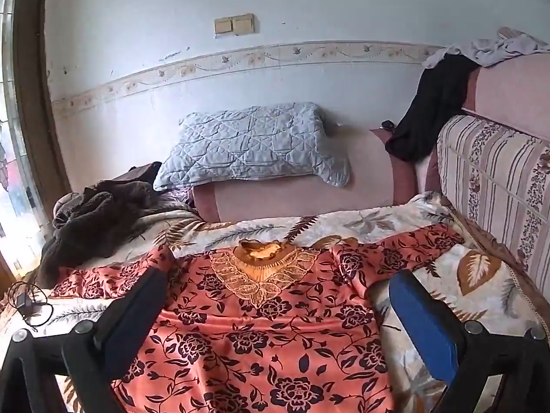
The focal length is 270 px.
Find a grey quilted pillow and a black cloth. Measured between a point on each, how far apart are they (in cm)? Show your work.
Grey quilted pillow: pixel (255, 143), depth ≈ 83.7 cm
Black cloth: pixel (441, 92), depth ≈ 74.6 cm
Difference across the image ≈ 65.8 cm
Depth difference = 83.7 − 74.6 = 9.1 cm
Total distance = √(difference across the image² + depth difference²) = √(65.8² + 9.1²) = 66.4 cm
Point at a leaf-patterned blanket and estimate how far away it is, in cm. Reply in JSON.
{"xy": [480, 289], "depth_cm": 44.2}
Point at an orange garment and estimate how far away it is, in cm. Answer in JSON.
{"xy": [294, 371], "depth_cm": 36.2}
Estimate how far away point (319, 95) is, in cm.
106.5
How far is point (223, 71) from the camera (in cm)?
103.6
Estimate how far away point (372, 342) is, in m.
0.385
